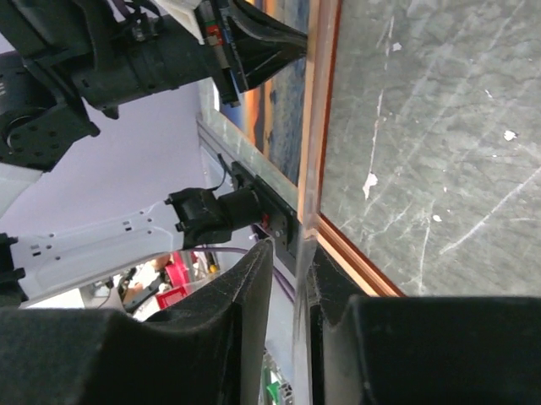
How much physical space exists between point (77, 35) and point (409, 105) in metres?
0.252

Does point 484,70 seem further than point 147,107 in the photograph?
No

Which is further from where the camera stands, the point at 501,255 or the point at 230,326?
the point at 501,255

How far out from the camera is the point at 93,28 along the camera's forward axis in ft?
0.888

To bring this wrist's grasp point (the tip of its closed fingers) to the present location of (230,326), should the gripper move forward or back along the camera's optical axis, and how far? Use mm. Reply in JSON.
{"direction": "back", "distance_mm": 84}

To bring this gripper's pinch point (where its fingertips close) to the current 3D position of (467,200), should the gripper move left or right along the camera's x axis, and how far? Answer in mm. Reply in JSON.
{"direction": "right", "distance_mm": 140}

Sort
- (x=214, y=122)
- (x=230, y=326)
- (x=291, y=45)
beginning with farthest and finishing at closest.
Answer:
(x=214, y=122)
(x=291, y=45)
(x=230, y=326)

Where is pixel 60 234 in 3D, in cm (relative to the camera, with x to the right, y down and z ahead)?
(-26.4, 4.1, 48.5)

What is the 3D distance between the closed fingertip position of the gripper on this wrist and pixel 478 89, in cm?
17.9

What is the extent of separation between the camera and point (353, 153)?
1.213ft

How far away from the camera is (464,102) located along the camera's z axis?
241 mm

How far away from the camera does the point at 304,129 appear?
428mm

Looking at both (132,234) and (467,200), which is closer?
(467,200)

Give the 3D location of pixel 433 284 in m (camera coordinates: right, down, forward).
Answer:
(0.149, 0.075, 0.323)

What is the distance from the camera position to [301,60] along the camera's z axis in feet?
1.291

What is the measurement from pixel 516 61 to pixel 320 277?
0.199 m

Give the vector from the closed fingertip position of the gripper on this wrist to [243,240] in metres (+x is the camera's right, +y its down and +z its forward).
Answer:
(-0.062, 0.059, 0.614)

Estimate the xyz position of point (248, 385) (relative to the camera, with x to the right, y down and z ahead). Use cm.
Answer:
(-0.5, 4.0, 8.0)

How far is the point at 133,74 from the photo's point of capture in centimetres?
30.6

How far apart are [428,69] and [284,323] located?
1.886ft

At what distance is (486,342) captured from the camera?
30 millimetres

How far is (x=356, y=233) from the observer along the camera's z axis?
0.409 m

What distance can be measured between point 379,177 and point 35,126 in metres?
0.292

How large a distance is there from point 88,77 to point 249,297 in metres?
0.283

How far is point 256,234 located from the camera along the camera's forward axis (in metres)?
0.698

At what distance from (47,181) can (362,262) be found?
0.635 m

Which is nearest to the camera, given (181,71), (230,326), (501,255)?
(230,326)
